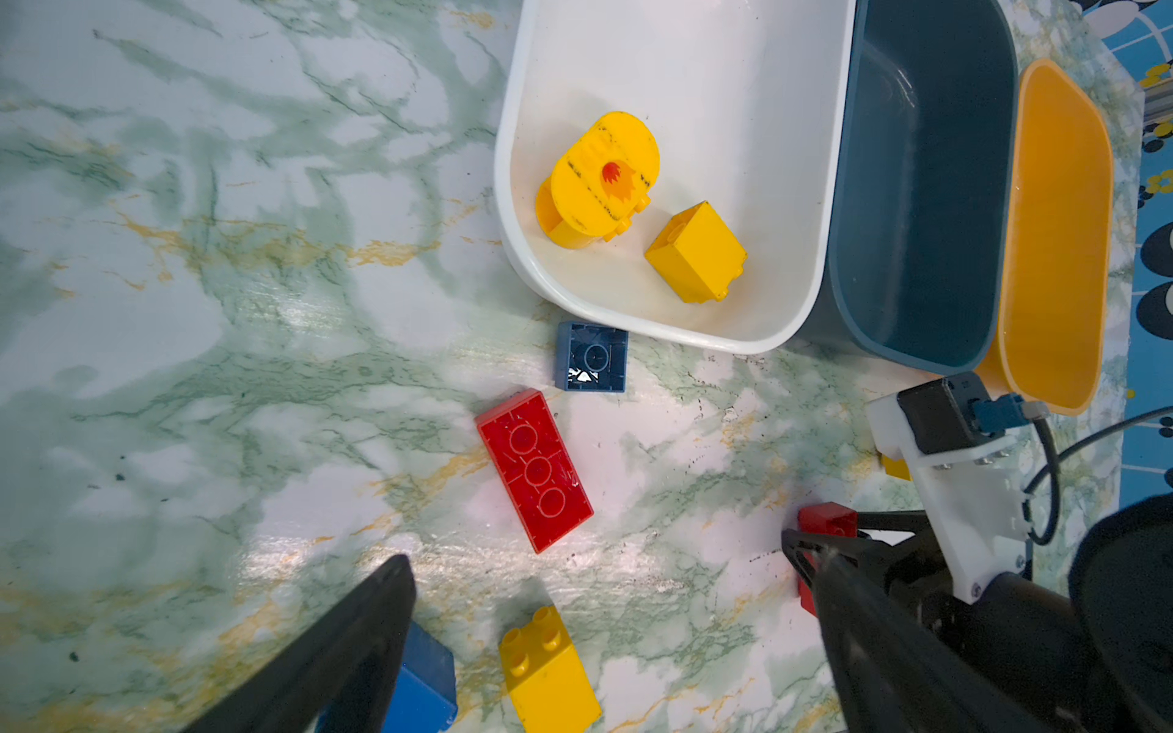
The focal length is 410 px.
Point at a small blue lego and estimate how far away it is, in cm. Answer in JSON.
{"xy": [592, 347], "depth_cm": 21.1}
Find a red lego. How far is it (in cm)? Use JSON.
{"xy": [519, 431], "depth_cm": 19.3}
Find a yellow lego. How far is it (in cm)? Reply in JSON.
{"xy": [547, 683], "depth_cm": 18.3}
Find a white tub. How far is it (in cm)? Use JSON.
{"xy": [730, 72], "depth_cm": 26.2}
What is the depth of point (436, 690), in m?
0.166
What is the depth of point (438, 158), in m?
0.196
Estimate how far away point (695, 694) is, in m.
0.254
